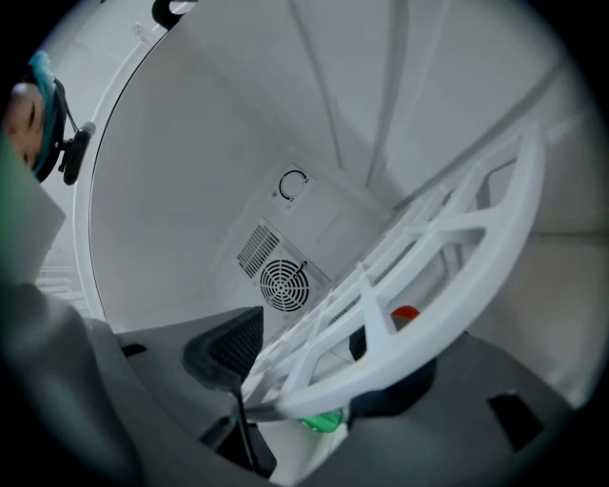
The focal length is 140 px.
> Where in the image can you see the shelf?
(429,295)
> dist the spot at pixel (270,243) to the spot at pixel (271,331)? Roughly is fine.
6 inches
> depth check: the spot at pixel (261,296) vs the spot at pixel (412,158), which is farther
The spot at pixel (261,296)
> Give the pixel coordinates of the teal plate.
No teal plate in view
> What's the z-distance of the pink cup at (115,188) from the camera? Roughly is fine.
Pink cup not found
